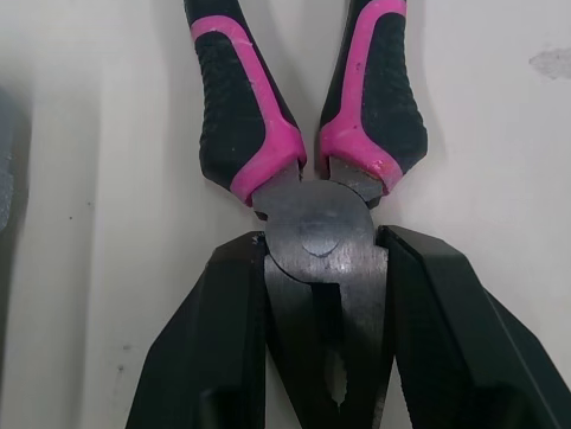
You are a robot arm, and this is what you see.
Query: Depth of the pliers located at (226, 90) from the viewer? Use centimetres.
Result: Close to 10.0 centimetres.
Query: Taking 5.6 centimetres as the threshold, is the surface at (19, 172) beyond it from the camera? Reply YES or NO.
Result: YES.
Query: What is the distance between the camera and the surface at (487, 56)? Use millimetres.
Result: Depth: 123 millimetres.
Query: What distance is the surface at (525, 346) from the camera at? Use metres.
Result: Maybe 0.064 metres.
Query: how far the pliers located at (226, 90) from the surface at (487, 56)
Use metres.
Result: Just about 0.073 metres.
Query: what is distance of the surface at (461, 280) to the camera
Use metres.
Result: 0.071 metres, roughly.
